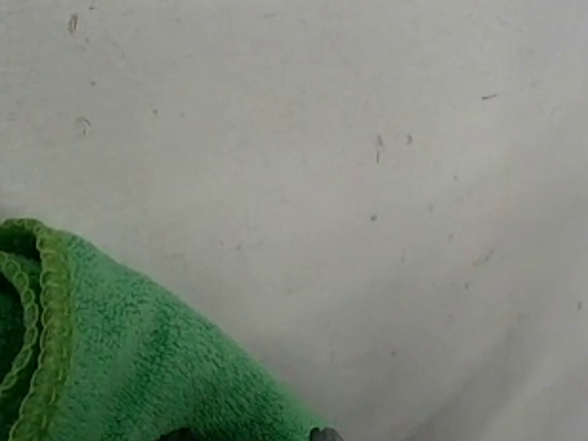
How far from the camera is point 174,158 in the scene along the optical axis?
165 mm

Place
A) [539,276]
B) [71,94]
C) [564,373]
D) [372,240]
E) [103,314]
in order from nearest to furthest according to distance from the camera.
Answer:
[103,314], [71,94], [372,240], [539,276], [564,373]

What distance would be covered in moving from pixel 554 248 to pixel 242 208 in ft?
0.621

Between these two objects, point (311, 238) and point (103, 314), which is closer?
point (103, 314)

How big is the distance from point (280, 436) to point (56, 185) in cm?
6.8

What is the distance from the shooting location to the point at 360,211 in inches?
8.54

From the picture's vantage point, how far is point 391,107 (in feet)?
0.726

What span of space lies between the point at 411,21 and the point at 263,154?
0.069 m

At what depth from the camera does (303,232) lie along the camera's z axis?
0.200m

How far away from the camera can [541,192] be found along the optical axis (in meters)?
0.304

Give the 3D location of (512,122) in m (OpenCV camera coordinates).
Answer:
(0.080, -0.035, 0.277)

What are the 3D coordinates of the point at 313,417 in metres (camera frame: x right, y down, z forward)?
(0.004, 0.045, 0.166)

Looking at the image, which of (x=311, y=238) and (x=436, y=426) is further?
(x=436, y=426)

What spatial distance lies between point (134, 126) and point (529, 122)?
0.180 metres

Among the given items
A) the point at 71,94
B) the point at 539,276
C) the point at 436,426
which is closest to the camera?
the point at 71,94

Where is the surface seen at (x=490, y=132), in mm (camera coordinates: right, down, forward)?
(69, -30, 266)

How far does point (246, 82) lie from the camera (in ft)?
0.584

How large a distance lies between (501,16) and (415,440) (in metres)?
0.149

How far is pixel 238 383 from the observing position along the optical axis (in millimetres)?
148

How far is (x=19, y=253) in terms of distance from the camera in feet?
0.428

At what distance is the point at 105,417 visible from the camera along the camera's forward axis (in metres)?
0.122
